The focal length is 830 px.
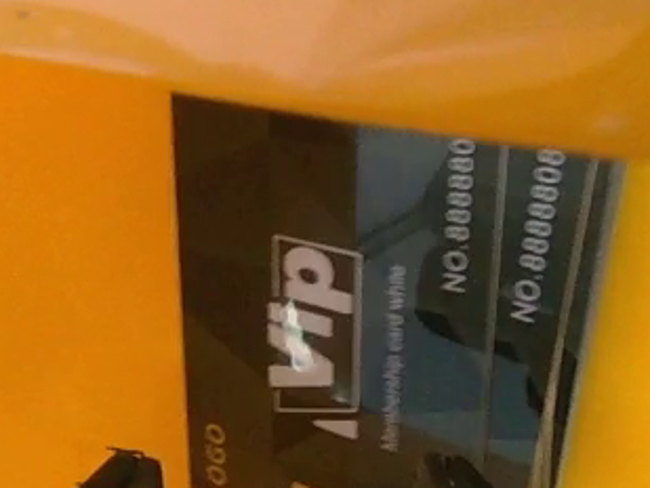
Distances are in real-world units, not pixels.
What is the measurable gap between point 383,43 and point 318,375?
0.299ft

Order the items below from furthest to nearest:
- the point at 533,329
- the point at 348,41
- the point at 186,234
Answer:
the point at 186,234 > the point at 533,329 > the point at 348,41

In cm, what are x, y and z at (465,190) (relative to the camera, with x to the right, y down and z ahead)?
(1.8, -0.7, 10.4)

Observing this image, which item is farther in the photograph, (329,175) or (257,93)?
(329,175)

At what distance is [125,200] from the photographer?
121mm

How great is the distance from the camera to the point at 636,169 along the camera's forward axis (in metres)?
0.105

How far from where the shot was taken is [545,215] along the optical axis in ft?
0.330

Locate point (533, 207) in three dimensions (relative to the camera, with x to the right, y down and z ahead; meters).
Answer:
(0.025, -0.005, 0.101)

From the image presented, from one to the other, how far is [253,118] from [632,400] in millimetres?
65

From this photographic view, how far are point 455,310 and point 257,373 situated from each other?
0.037m

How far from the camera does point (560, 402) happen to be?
112 mm

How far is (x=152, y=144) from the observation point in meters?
0.123

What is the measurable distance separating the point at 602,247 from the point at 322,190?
37mm

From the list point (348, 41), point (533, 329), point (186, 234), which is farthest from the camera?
point (186, 234)

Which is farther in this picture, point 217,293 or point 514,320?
point 217,293

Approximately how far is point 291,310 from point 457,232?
1.20 inches

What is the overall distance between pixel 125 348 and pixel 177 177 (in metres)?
0.028

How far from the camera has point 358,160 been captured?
11.0cm

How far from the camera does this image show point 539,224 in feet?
0.333

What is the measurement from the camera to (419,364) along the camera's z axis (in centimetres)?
11.6

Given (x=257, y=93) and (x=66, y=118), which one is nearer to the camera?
(x=257, y=93)

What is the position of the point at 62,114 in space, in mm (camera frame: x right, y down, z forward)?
(-35, -17, 107)

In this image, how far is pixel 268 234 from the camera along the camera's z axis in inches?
4.81
